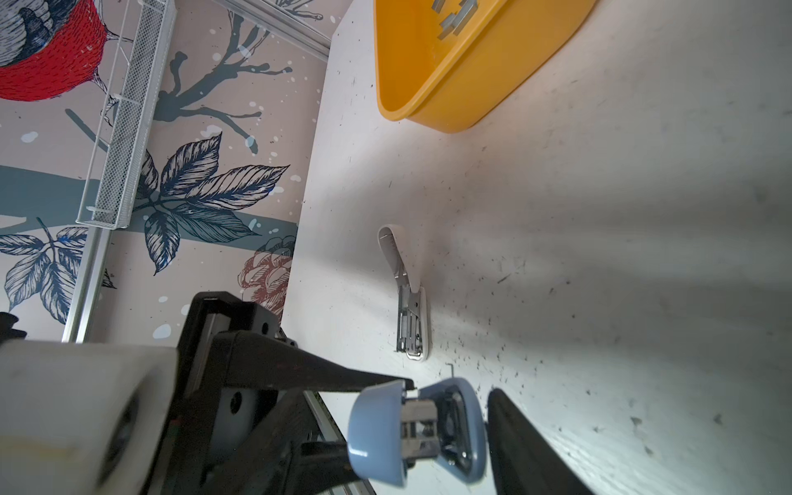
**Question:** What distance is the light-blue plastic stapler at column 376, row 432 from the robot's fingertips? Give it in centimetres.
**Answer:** Approximately 1.4 centimetres

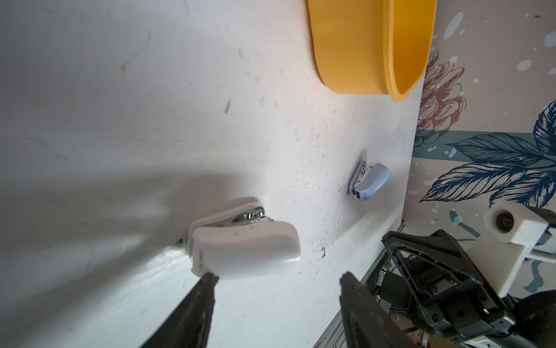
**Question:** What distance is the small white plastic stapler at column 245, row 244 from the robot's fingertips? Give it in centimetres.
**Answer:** Approximately 2.3 centimetres

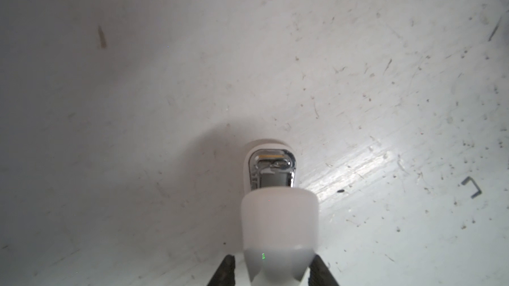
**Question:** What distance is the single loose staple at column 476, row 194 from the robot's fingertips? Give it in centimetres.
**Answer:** Approximately 12.6 centimetres

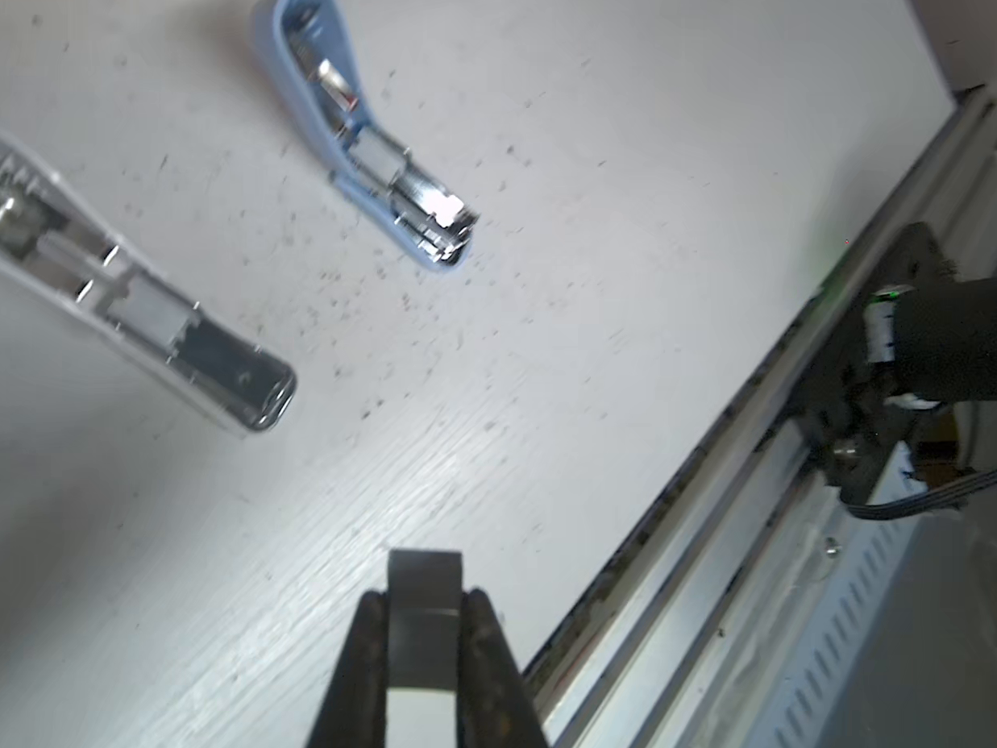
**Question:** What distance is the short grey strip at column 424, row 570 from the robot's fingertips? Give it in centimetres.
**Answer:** Approximately 1.1 centimetres

